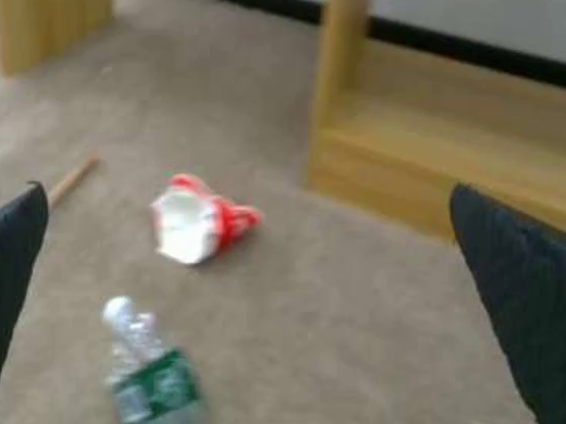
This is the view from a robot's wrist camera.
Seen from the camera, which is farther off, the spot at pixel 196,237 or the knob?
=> can't see any knob
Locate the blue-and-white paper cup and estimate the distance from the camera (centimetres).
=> not in frame
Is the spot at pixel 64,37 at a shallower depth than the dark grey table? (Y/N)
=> can't see any dark grey table
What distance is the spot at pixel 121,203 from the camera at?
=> approximately 73.7 cm
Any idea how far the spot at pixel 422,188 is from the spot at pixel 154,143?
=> approximately 45.4 cm
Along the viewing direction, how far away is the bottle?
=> approximately 50.0 cm
